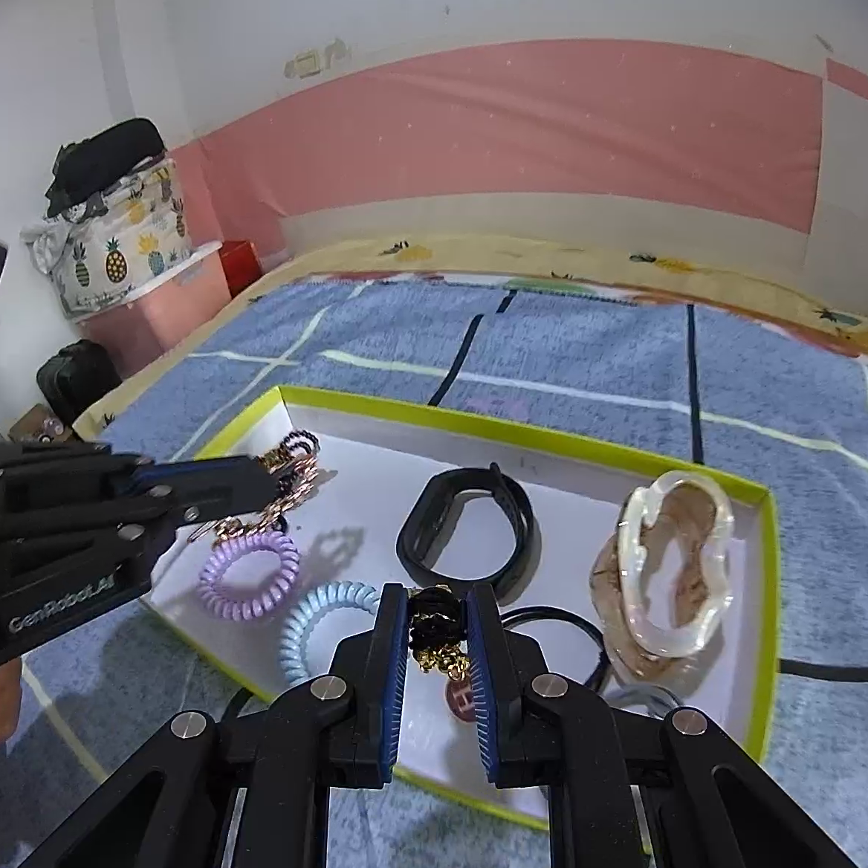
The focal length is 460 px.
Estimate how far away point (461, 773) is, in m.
0.13
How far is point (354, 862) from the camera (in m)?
0.11
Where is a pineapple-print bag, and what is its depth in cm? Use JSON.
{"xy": [108, 245], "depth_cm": 89.9}
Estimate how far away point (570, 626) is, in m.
0.17
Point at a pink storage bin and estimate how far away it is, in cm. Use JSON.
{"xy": [190, 293], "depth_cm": 116.7}
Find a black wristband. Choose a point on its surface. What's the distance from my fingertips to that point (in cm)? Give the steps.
Where the fingertips would meet: pixel (437, 611), depth ≈ 12.9 cm
Black wristband: pixel (429, 513), depth ≈ 19.9 cm
Forward = object depth - fingertip depth = 19.9 - 12.9 = 7.0 cm
Right of the fingertips ≈ -0.3 cm
Down from the fingertips ≈ -2.4 cm
Straight-line distance = sqrt(forward^2 + right^2 + down^2) = sqrt(7.0^2 + (-0.3)^2 + (-2.4)^2) = 7.4 cm
